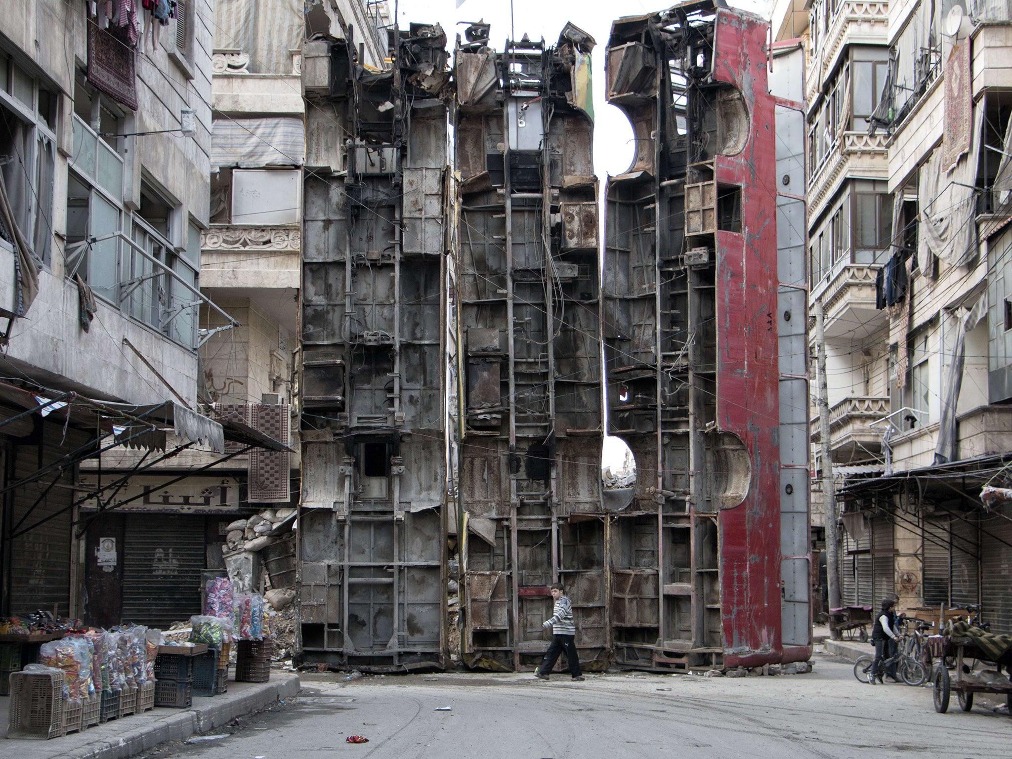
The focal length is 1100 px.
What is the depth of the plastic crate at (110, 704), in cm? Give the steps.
Endpoints: (105, 689), (104, 722)
Physical size ≈ 30.3 cm
Size in pixels = √((105 - 104)² + (722 - 689)²) = 33 px
Distance from the camera = focal length × physical size / size in pixels = 1100 × 30.3 / 33 = 1010.0 cm
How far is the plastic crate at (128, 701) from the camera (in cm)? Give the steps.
Endpoints: (128, 685), (127, 715)
Physical size ≈ 28.3 cm
Size in pixels = √((128 - 127)² + (715 - 685)²) = 30 px
Distance from the camera = focal length × physical size / size in pixels = 1100 × 28.3 / 30 = 1037.7 cm
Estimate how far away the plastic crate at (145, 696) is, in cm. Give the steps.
Endpoints: (145, 681), (143, 712)
Physical size ≈ 30.3 cm
Size in pixels = √((145 - 143)² + (712 - 681)²) = 31 px
Distance from the camera = focal length × physical size / size in pixels = 1100 × 30.3 / 31 = 1075.2 cm
